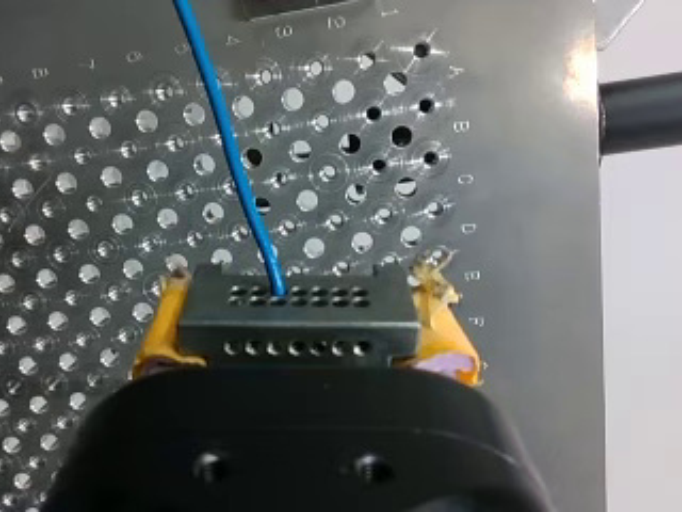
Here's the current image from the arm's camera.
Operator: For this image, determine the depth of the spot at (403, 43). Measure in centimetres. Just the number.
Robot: 26.7
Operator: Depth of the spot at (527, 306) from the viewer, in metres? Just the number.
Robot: 0.293
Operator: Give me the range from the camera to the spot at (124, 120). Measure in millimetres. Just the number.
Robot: 280
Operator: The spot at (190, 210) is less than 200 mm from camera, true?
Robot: No
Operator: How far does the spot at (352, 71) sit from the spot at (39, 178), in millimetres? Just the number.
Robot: 149
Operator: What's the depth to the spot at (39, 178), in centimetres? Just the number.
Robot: 28.7
